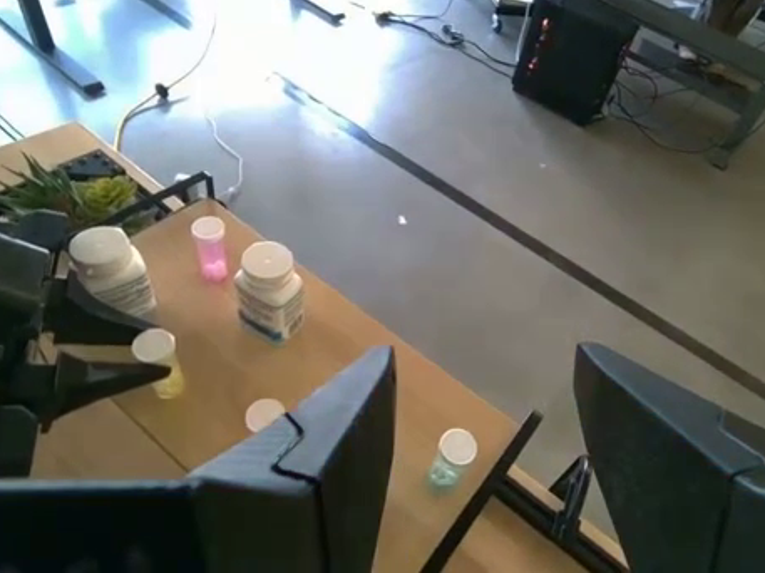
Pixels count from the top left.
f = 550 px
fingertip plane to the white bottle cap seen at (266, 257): 0.31 m
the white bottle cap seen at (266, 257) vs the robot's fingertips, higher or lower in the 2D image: higher
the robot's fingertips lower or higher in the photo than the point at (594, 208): lower
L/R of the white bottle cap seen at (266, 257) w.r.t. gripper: left
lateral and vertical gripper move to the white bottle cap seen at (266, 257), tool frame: left by 0.15 m, then down by 0.08 m
